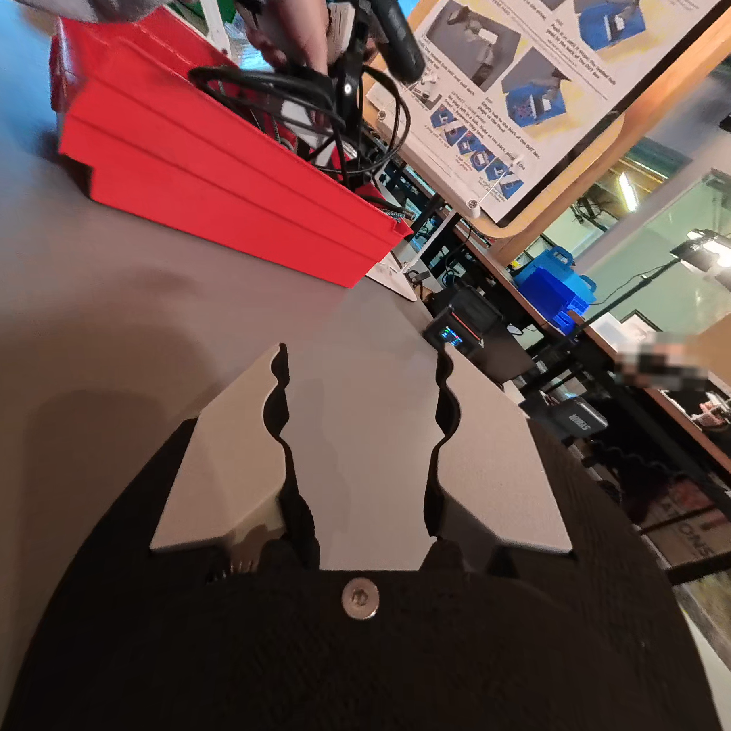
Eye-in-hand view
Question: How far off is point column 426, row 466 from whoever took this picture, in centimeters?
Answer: approx. 27.4 centimeters

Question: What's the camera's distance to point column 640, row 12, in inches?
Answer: approx. 16.8 inches

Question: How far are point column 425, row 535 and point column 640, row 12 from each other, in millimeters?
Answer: approx. 677 millimeters

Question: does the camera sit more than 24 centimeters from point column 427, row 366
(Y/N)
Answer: Y

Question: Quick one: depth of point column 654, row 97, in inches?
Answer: approx. 88.2 inches

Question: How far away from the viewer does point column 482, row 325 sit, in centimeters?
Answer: approx. 49.7 centimeters

